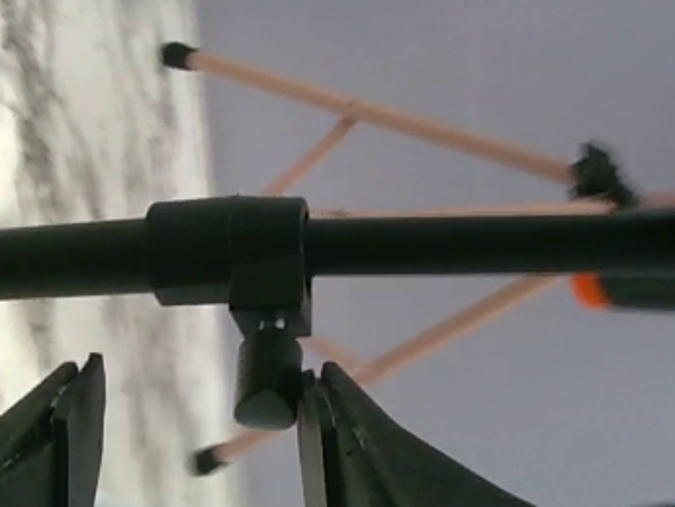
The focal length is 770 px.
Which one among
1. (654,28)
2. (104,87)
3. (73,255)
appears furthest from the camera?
(654,28)

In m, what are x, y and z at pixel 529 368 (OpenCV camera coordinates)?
(0.162, 0.099, 0.679)

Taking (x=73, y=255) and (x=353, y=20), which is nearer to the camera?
(x=73, y=255)

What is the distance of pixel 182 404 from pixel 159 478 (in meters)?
0.077

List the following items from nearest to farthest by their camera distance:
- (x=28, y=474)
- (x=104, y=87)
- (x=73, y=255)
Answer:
(x=28, y=474) → (x=73, y=255) → (x=104, y=87)

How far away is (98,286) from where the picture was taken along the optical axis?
15.8 cm

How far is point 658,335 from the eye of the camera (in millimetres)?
663

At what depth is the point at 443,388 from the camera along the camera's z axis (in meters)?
0.689

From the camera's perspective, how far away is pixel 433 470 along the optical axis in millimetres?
92

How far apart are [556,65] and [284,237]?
565 millimetres

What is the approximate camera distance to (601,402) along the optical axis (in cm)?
67.4

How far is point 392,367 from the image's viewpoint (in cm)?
50.8

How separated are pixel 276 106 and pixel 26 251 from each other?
0.545 meters

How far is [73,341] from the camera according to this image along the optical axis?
371 mm

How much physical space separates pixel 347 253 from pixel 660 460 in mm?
607

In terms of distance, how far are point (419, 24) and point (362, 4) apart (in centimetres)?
5.1

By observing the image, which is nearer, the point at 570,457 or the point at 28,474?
the point at 28,474

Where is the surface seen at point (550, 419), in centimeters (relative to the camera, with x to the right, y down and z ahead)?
(18.1, 14.3, 68.1)

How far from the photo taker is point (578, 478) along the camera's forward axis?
683 mm

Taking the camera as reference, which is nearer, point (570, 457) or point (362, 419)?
point (362, 419)

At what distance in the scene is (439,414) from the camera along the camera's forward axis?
691mm

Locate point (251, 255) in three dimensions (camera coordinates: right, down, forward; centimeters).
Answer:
(-1.7, 0.0, 14.8)

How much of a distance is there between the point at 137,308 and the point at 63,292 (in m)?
0.317
